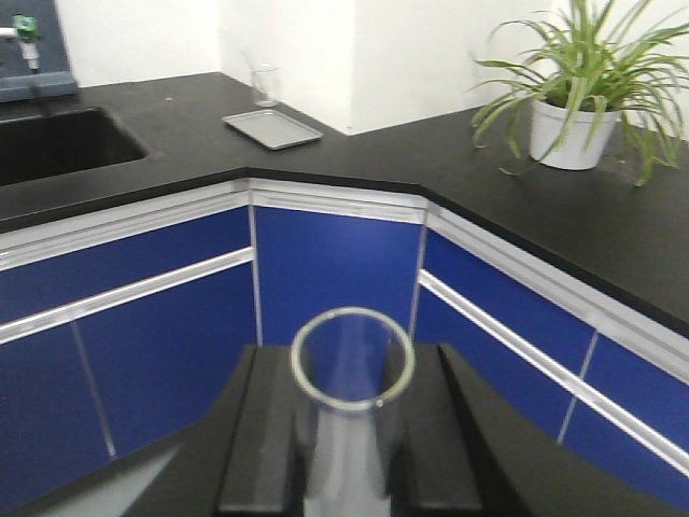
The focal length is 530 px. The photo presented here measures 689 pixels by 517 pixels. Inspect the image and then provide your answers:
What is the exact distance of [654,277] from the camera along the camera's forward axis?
793 mm

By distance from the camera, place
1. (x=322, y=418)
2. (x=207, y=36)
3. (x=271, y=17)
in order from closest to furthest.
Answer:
(x=322, y=418) < (x=271, y=17) < (x=207, y=36)

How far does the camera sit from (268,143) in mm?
1192

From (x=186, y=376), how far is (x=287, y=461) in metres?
1.293

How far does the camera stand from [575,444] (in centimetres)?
96.0

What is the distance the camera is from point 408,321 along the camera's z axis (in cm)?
125.7

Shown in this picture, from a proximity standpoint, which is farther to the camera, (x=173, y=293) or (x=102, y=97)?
(x=102, y=97)

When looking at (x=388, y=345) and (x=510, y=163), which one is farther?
(x=510, y=163)

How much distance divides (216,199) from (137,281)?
0.763 ft

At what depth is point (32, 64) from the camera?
1.186 m

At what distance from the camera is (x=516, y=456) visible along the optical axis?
3.01 inches

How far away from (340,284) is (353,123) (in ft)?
1.257

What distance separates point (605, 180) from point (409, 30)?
0.547 meters

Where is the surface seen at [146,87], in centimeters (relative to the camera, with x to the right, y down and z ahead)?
(-57.4, -44.4, 155.7)

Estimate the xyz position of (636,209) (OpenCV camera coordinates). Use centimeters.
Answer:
(53.8, -5.7, 98.7)

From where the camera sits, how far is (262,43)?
1.486 m

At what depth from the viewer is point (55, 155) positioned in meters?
1.368

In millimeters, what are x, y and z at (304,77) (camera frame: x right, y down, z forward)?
(-102, -416, 1355)

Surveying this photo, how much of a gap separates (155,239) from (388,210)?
48.0cm

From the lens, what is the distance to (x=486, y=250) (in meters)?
1.002

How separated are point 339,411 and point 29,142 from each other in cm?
148.8

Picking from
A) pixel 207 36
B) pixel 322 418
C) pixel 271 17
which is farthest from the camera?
pixel 207 36

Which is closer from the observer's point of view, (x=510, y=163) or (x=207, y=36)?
(x=510, y=163)
